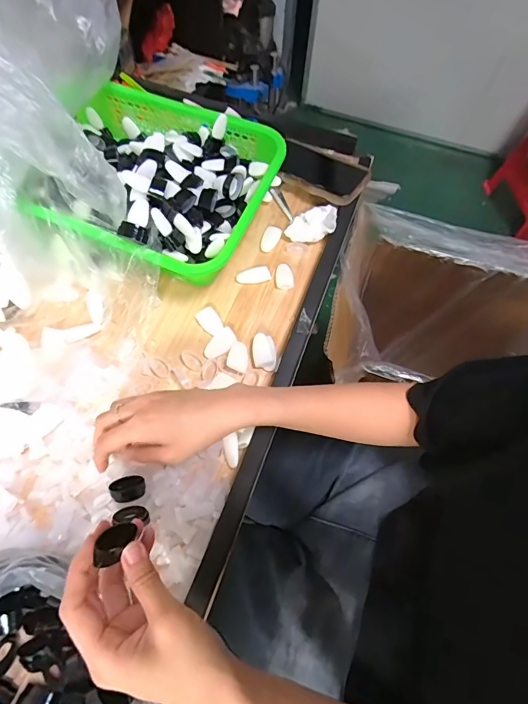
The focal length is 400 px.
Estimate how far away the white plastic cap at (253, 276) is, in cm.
55.1
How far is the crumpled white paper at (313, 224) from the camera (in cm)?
58.1
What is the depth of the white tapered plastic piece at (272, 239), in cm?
58.7
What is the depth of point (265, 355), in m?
0.480
